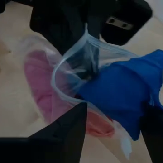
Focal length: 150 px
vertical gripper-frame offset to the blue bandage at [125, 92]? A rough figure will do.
17 millimeters up.
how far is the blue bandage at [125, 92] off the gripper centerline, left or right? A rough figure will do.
7 millimeters right.
